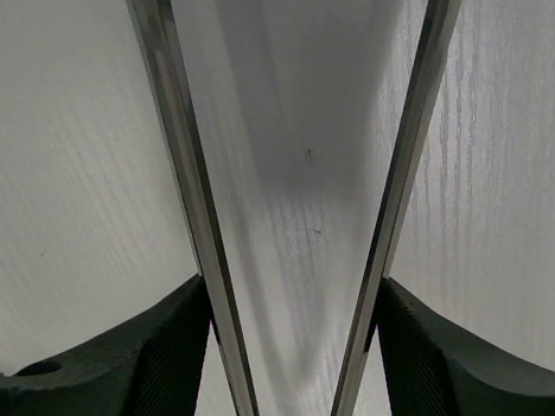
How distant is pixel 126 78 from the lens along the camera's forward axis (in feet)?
0.468

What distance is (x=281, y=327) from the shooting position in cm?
18.5

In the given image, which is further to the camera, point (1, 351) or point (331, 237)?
point (1, 351)

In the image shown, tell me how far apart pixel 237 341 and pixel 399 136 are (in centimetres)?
10.4

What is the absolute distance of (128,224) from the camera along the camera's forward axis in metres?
0.167

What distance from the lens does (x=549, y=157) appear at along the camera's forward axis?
0.475ft

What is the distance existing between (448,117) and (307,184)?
49mm

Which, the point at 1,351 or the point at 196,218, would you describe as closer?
the point at 196,218

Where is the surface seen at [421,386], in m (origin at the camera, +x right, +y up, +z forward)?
(0.029, -0.037, 0.092)

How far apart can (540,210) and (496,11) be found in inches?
2.67

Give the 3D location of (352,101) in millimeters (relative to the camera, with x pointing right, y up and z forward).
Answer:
(23, 32, 141)

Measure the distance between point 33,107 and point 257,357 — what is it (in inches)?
4.87

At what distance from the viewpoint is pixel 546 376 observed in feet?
0.232

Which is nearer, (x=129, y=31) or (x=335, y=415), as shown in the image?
(x=129, y=31)

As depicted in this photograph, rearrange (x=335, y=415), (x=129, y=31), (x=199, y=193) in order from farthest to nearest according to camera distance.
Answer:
1. (x=335, y=415)
2. (x=199, y=193)
3. (x=129, y=31)

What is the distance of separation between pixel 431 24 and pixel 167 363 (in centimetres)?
11.2

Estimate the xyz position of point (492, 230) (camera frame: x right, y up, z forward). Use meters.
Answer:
(0.075, -0.008, 0.158)

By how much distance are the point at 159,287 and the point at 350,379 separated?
0.291 feet

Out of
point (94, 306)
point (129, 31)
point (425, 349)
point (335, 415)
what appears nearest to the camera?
point (425, 349)

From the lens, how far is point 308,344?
188mm

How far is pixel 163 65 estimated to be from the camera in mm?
140

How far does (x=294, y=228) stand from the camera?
0.534ft

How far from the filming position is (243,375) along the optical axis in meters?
0.198
